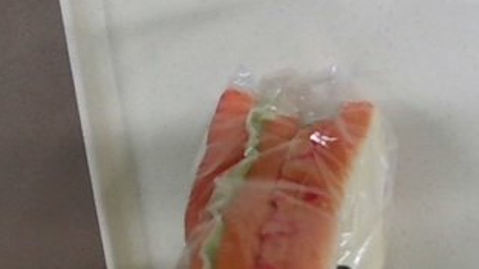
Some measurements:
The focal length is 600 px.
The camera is 20.9 centimetres above the tabletop.
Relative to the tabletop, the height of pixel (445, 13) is 0.0 centimetres.
